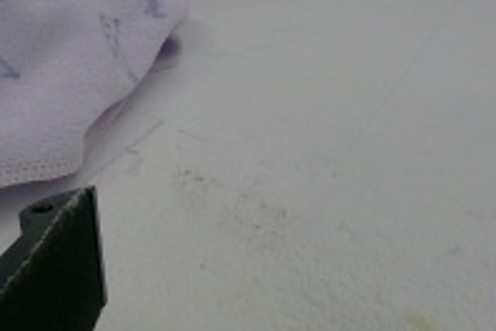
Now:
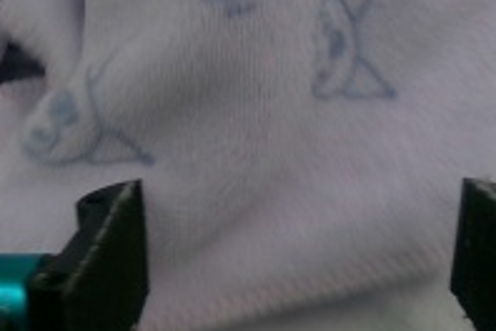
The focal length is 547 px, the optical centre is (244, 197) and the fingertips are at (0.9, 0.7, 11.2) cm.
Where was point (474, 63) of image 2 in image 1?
[71, 62]
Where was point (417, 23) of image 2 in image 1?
[25, 33]
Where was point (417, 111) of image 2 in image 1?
[34, 86]
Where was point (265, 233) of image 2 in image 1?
out of view
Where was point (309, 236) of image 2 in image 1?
out of view
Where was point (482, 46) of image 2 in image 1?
[75, 53]
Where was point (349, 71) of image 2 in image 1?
out of view
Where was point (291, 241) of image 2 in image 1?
out of view
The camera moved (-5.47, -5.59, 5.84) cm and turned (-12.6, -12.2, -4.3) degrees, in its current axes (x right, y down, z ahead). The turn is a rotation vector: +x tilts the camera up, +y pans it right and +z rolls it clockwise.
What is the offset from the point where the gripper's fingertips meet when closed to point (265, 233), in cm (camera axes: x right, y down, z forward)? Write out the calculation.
Match in image 1: out of view, so can't triangulate
Estimated depth ≈ 10.2 cm
Right of the camera = (x − centre x) × depth / focal length = (265 − 244) × 10.2 / 547 = 0.4 cm
Down from the camera = (y − centre y) × depth / focal length = (233 − 197) × 10.2 / 547 = 0.7 cm
Offset = (right, down, depth) − fingertips = (0.4, 0.7, 10.2) − (0.9, 0.7, 11.2) = (-0.5, 0.0, -1.0) cm
Between the fingers? yes
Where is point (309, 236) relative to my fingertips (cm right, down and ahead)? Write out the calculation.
Match in image 1: out of view, so can't triangulate
Estimated depth ≈ 10.1 cm
Right of the camera = (x − centre x) × depth / focal length = (309 − 244) × 10.1 / 547 = 1.2 cm
Down from the camera = (y − centre y) × depth / focal length = (236 − 197) × 10.1 / 547 = 0.7 cm
Offset = (right, down, depth) − fingertips = (1.2, 0.7, 10.1) − (0.9, 0.7, 11.2) = (0.3, 0.0, -1.1) cm
Between the fingers? yes
